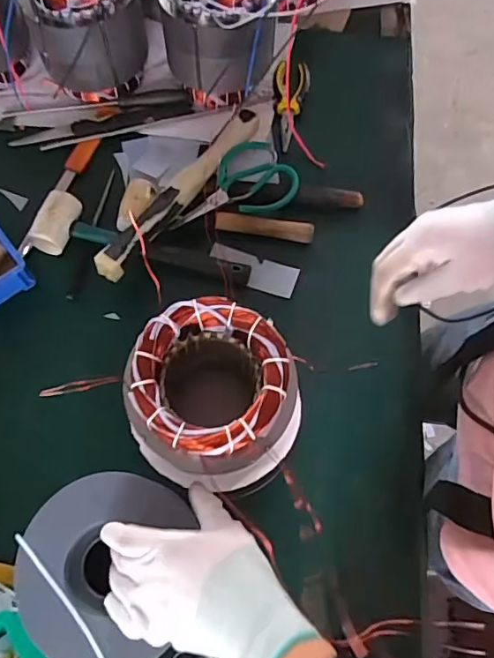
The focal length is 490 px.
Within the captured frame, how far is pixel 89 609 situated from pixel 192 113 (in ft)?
2.117

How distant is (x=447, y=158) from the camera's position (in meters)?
1.669

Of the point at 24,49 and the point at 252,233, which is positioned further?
the point at 24,49

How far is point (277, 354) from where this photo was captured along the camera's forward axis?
42.1 centimetres

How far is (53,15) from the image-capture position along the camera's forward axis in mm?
611

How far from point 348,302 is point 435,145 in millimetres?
1276

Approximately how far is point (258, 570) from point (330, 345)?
1.168 feet

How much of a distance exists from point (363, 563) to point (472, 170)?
146.2cm

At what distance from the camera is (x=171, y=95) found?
2.408 ft

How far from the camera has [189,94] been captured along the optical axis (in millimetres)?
730

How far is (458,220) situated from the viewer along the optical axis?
0.394m

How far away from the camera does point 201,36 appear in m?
0.623

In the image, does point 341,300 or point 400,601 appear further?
point 341,300

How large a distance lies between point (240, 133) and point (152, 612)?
1.932 ft

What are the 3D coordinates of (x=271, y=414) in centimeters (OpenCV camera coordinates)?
(1.9, 7.1, 40.9)

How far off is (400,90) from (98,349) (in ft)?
1.967

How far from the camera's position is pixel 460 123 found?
5.641ft

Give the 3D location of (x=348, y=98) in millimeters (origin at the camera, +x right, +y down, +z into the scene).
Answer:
(150, -347, 752)

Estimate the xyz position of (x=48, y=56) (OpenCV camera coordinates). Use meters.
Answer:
(-0.268, -0.368, 0.648)

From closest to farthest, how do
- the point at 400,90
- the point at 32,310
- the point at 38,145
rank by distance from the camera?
1. the point at 32,310
2. the point at 38,145
3. the point at 400,90

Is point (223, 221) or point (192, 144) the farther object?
point (192, 144)

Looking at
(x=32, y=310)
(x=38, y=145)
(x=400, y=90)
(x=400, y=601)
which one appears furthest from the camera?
(x=400, y=90)

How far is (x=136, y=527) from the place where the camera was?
39.3 cm
